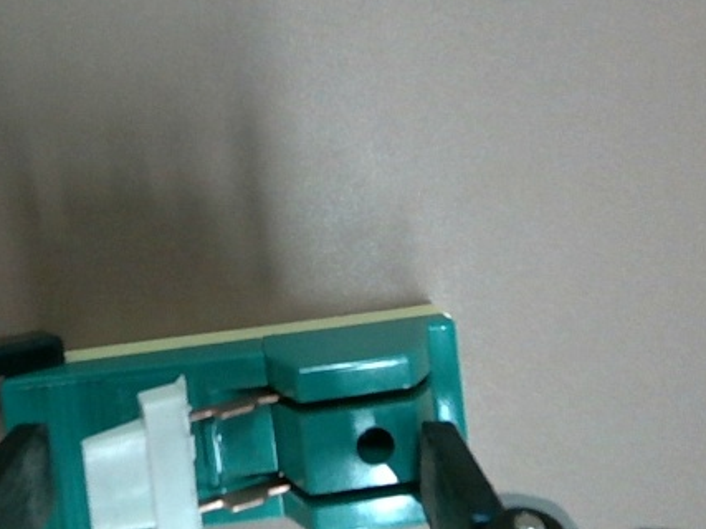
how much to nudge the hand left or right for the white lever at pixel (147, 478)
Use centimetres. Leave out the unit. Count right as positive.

-1.9

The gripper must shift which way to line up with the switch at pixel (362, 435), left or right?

right

